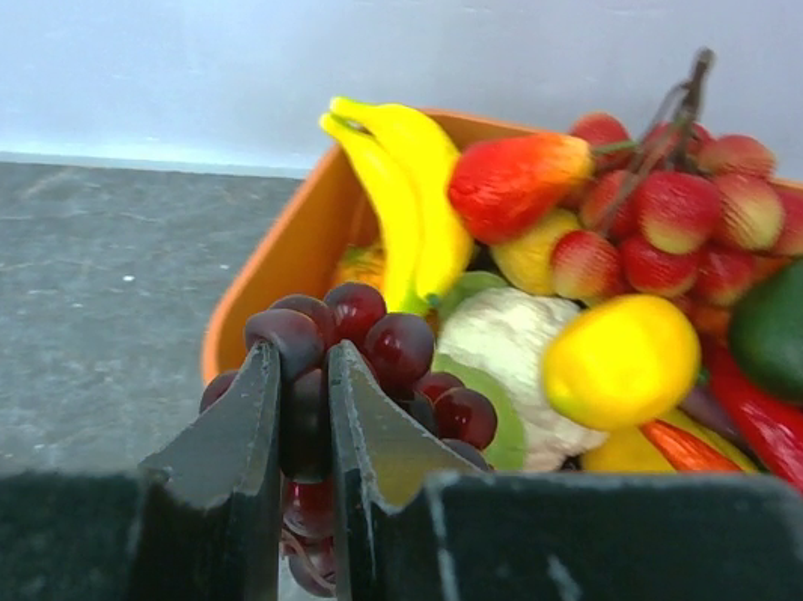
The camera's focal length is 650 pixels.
Q: gripper aperture needed for the orange-red fruit at 678,201 (meters)? Roughly is fine.
A: 0.04 meters
Q: What distance separates the orange plastic tub from the camera (meters)? Roughly is fine.
A: 0.46 meters
